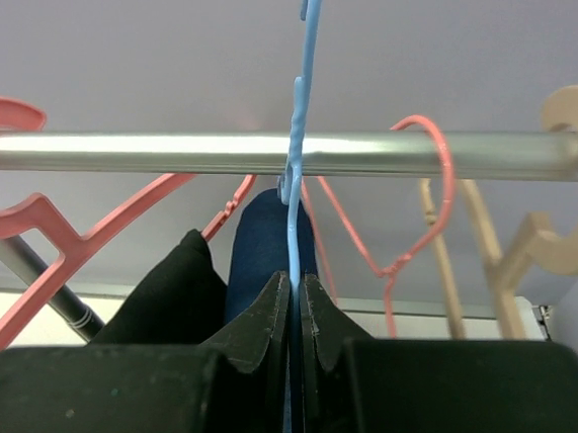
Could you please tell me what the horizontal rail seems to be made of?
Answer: Shiny metal.
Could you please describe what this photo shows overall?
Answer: Several plastic hangers in pink, beige and light blue hang on a horizontal rail in front of a plain grey background. Dark fabric items can be seen behind the light blue hanger. Black gripper fingers reach in from the bottom of the view, around the light blue hanger.
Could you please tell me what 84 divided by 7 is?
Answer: It is 12.
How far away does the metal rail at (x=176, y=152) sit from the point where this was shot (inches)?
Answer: 7.6 inches, roughly.
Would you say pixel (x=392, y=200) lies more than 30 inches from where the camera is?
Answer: No
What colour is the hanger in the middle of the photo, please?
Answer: Light blue.
